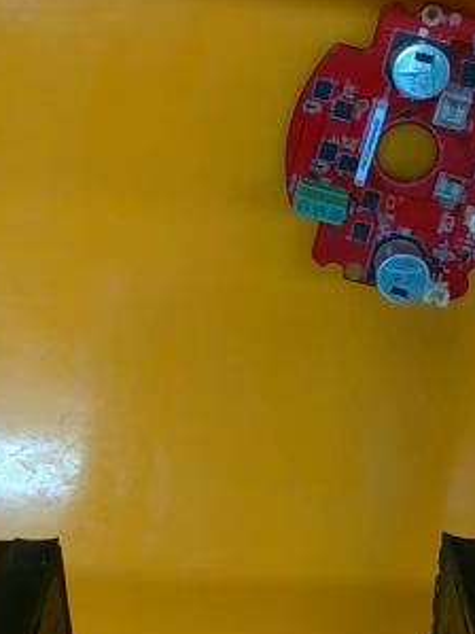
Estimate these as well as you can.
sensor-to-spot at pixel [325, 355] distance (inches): 11.5
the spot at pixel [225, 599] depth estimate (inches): 13.3
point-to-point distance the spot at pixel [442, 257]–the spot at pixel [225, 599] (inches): 6.3
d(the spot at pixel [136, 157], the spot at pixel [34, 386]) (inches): 3.5
